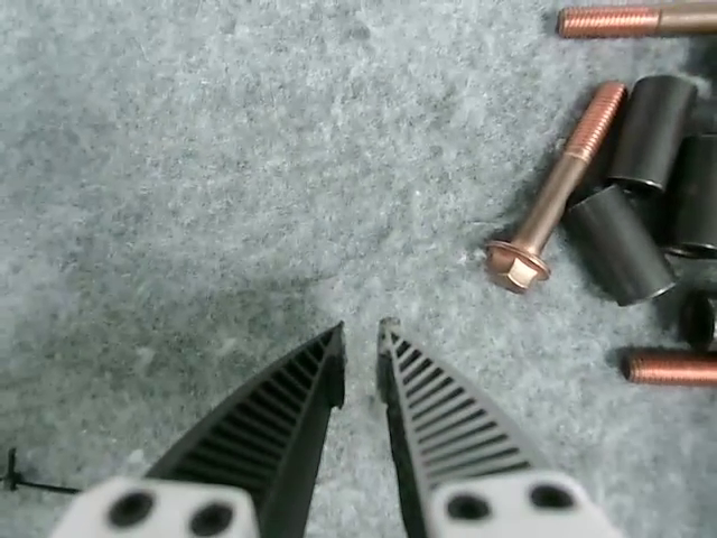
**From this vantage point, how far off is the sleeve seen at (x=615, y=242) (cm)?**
approximately 14.8 centimeters

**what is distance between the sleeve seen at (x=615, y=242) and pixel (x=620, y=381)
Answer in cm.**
approximately 4.3 centimeters

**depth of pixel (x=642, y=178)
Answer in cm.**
approximately 14.7 centimeters

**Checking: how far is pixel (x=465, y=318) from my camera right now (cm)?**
approximately 16.2 centimeters

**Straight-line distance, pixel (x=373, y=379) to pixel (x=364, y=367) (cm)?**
approximately 0.5 centimeters

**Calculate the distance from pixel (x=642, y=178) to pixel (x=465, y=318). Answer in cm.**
approximately 6.5 centimeters

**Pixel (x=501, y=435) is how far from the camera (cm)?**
approximately 9.1 centimeters

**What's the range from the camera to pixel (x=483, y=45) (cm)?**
approximately 17.2 centimeters

